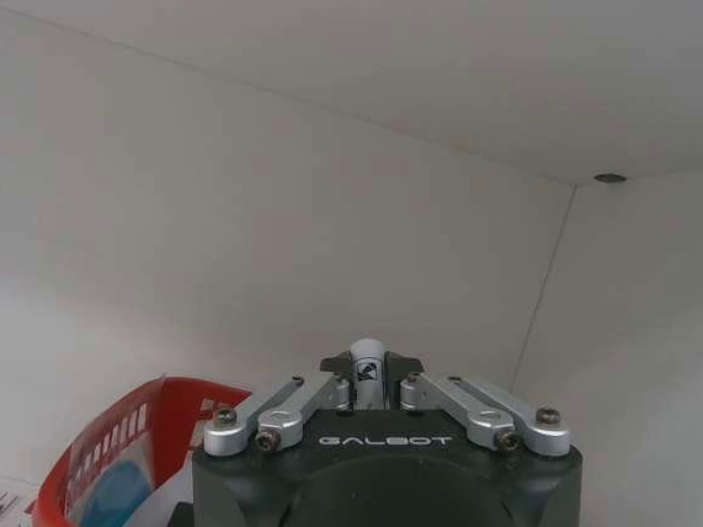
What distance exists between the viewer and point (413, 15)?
6.59 inches

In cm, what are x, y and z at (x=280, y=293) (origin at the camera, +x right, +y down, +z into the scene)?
(-5.2, 2.2, 35.2)

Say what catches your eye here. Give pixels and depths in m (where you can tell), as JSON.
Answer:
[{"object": "small white tube", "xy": [369, 360]}, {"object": "red basket", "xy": [106, 445], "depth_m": 0.256}]

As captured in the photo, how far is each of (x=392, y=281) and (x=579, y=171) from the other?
145 millimetres

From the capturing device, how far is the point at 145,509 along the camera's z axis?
0.290 m

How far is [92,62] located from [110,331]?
192 mm

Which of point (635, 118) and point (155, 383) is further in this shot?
point (155, 383)

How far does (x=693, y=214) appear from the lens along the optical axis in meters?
0.233

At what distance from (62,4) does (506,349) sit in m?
0.370

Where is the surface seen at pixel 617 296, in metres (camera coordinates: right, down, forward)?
(0.151, 0.018, 0.273)

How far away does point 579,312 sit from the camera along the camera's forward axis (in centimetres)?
30.6

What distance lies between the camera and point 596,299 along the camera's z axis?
0.958 ft

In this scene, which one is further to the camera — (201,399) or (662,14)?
(201,399)

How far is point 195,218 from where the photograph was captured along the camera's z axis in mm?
344

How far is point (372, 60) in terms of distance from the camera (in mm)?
222

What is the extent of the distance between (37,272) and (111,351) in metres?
0.077

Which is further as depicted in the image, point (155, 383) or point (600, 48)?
point (155, 383)

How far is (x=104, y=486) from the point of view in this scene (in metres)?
0.251
